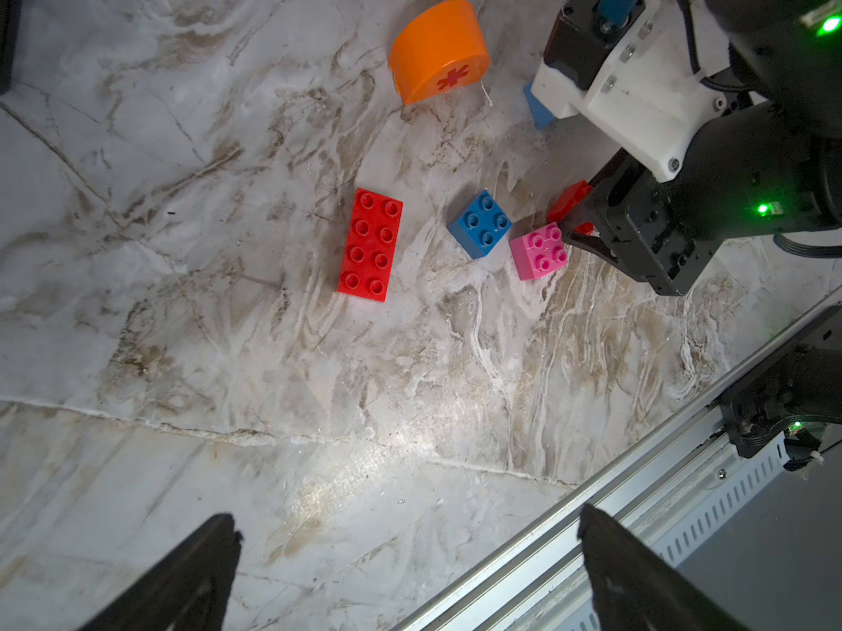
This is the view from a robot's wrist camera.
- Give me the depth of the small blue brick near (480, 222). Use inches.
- roughly 9.8 in
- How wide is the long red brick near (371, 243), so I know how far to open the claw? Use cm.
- roughly 3.1 cm
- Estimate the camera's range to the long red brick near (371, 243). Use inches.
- roughly 9.0 in
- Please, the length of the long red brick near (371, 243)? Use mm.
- roughly 64 mm
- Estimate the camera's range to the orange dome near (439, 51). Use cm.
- roughly 22.1 cm
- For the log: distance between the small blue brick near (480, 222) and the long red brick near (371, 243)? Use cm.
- roughly 8.0 cm
